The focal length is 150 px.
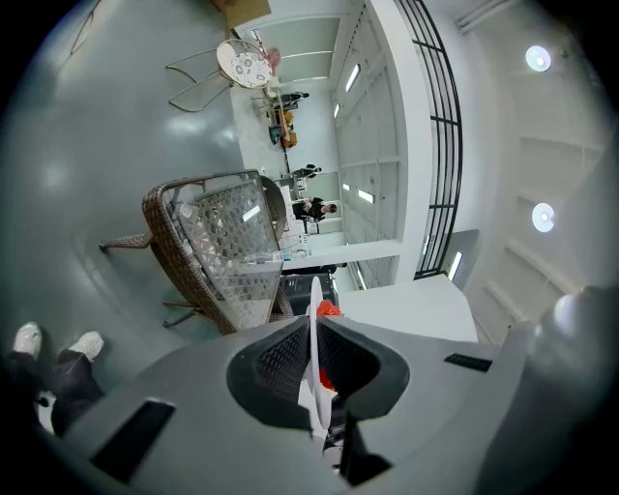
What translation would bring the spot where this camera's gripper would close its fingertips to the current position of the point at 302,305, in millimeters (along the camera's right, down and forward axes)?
(-122, 750, 1783)

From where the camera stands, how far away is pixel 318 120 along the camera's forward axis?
4.710 meters

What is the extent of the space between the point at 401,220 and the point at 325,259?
1.419 m

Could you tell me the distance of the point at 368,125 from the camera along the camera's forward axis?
8.989 ft

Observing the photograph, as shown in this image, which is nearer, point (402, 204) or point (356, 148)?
point (402, 204)

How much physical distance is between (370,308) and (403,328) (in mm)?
636

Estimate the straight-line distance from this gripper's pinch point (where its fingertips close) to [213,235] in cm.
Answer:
38.5

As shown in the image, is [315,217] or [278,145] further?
[278,145]

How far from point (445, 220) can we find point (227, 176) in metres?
3.341

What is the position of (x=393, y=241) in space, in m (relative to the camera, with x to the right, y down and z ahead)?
(1.462, -0.082, 2.391)

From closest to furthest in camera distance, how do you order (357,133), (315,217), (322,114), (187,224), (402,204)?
(187,224) → (402,204) → (315,217) → (357,133) → (322,114)

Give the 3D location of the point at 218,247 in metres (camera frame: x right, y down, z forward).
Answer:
(-0.266, 0.003, 0.379)

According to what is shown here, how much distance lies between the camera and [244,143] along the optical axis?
2254 millimetres

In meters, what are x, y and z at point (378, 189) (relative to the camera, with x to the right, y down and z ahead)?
(1.589, -1.333, 3.112)

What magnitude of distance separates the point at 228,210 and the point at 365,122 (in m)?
4.161

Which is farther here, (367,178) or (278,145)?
(278,145)

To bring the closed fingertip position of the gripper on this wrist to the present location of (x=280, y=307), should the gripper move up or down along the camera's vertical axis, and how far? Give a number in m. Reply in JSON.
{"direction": "down", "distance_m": 0.392}

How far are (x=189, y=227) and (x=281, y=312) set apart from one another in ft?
2.877

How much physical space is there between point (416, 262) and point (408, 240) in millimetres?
571

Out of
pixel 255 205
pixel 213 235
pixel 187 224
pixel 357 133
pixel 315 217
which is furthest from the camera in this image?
pixel 357 133

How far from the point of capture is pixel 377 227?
3624 mm

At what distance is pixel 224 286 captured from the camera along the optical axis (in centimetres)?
38.2

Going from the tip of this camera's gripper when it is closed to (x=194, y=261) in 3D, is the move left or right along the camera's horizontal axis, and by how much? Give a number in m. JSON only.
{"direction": "left", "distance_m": 0.276}

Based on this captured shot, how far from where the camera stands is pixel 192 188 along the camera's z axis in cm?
29.1

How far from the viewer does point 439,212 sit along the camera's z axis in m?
2.113

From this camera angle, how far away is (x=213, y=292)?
1.078ft

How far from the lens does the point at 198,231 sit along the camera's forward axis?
30.8 centimetres
